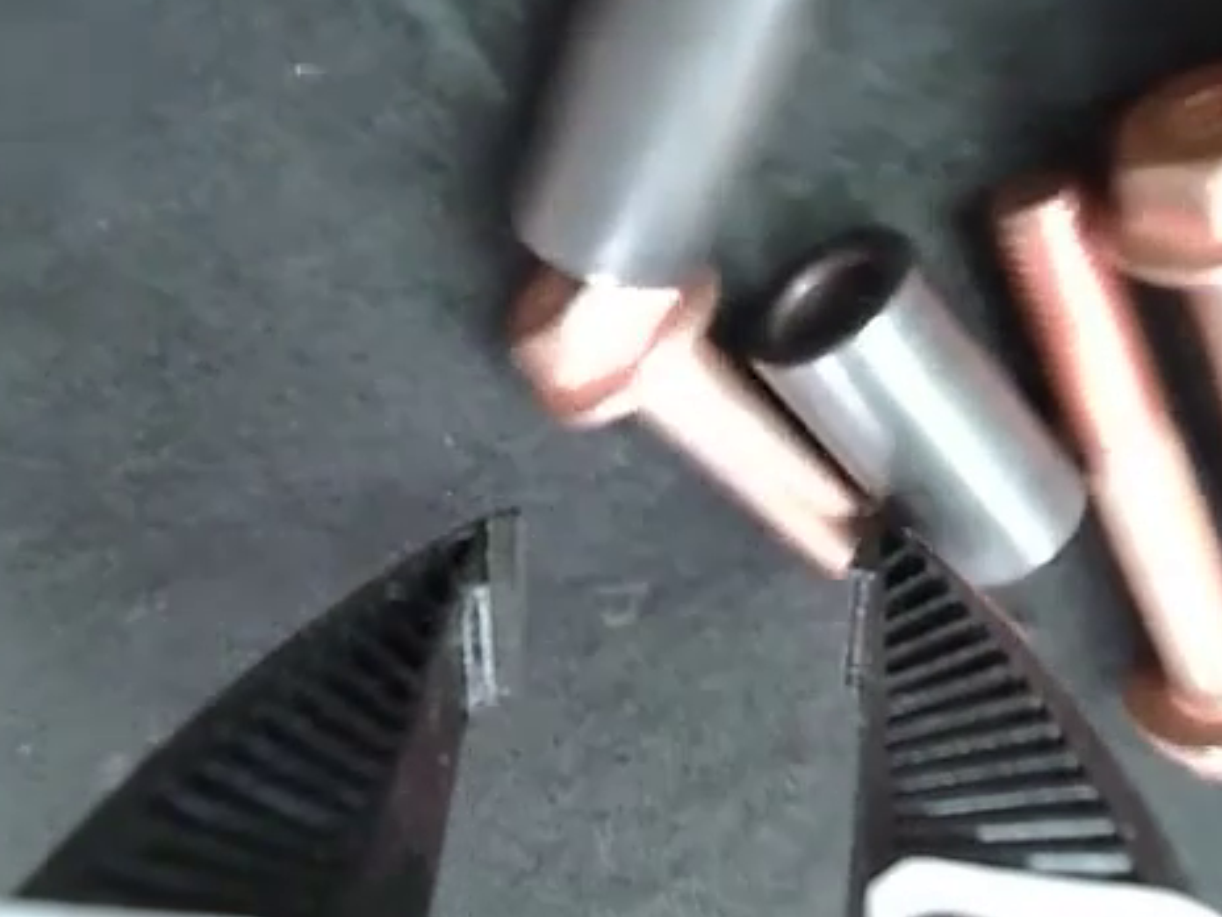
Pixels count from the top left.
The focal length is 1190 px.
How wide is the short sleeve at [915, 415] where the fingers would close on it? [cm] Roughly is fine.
Somewhere near 2 centimeters.

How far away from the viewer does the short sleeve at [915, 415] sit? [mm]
It's roughly 115 millimeters from the lens.

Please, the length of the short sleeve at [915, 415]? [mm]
It comes to about 41 millimeters.

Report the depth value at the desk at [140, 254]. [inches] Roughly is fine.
It's roughly 5 inches from the lens.

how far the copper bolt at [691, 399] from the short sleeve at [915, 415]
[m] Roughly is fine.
I'd say 0.02 meters.

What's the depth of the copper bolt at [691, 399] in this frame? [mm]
It's 118 millimeters away.

